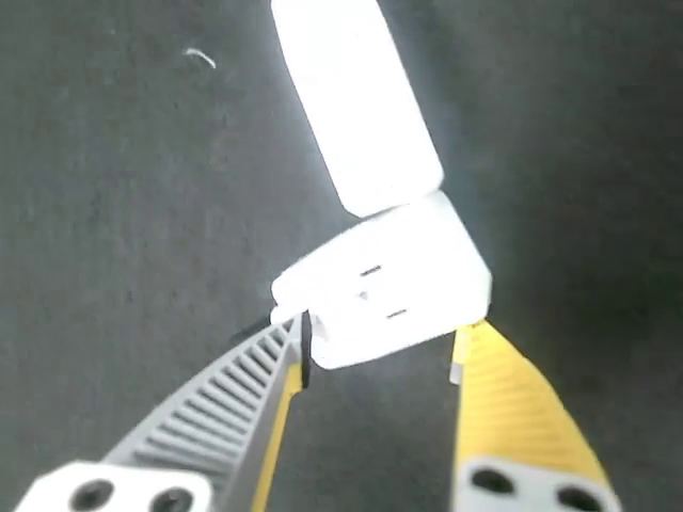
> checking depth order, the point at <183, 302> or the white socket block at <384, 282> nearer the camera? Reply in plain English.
The white socket block at <384, 282>, by the look of it.
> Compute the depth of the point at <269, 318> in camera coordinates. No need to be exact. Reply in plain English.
Approximately 14 cm.
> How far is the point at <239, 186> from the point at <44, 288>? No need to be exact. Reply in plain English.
Just about 7 cm.
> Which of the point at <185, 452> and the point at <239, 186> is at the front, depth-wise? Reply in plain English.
The point at <185, 452> sits closer.
